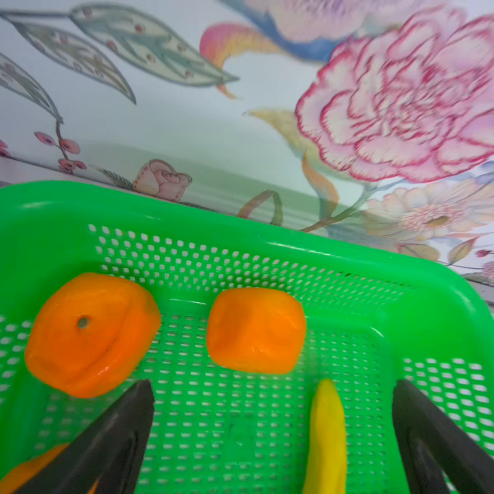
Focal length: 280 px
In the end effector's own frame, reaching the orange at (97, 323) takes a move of 10.8 cm left, 3.3 cm down and 7.2 cm forward.
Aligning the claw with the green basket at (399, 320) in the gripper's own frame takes 12.3 cm right and 9.5 cm down.
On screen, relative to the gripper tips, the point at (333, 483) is lower.
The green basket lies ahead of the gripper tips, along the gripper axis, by 14.2 cm.
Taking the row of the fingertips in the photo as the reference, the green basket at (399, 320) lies above it.
